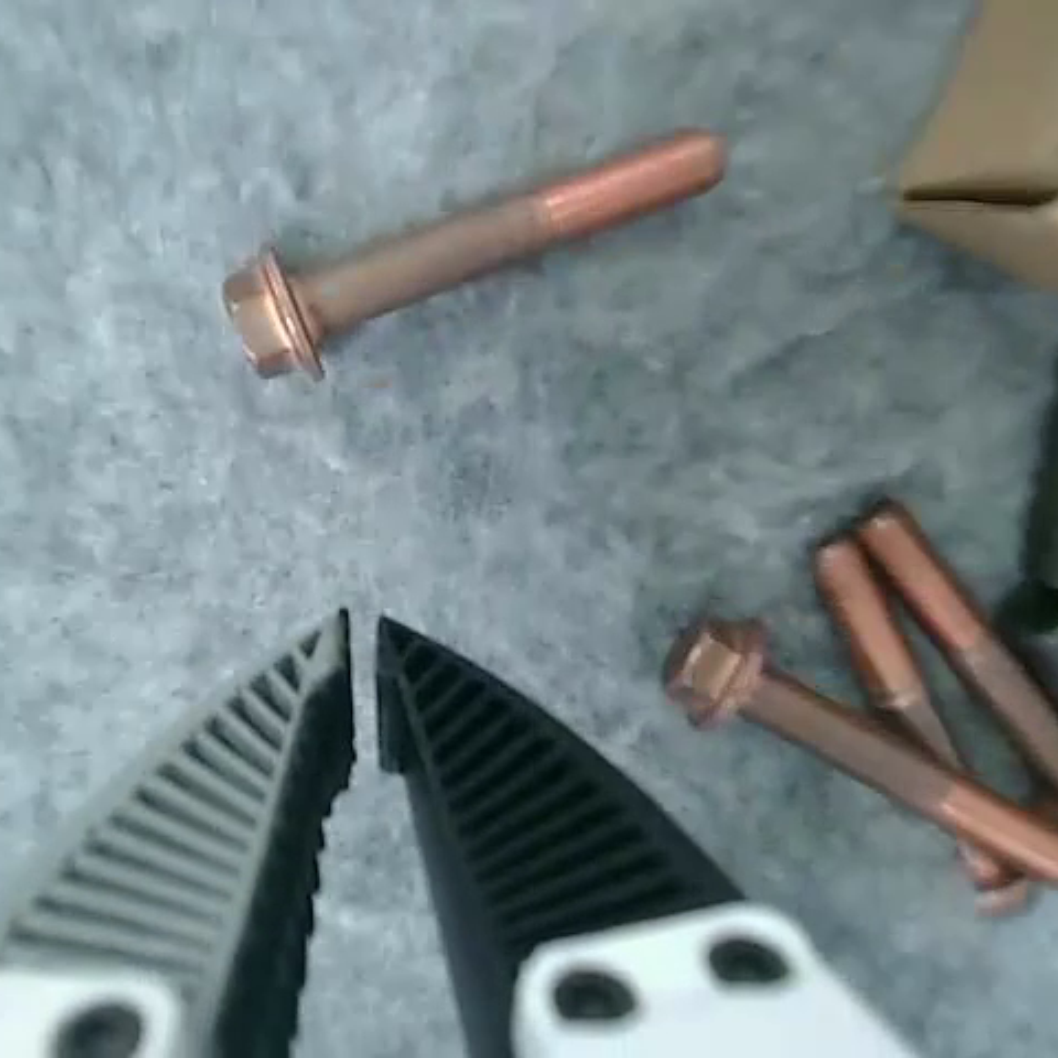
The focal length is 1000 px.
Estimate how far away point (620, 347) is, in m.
0.153
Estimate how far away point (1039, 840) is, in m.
0.158
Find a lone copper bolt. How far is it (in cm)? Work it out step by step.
Position in the image: (463, 232)
Edge pixels: (242, 337), (646, 143)
Apparent span = √((646 − 242)² + (337 − 143)²) = 448 px
True span ≈ 6.3 cm
Distance = focal length × true span ÷ apparent span = 1000 × 6.3 ÷ 448 = 14.1 cm
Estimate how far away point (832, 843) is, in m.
0.175
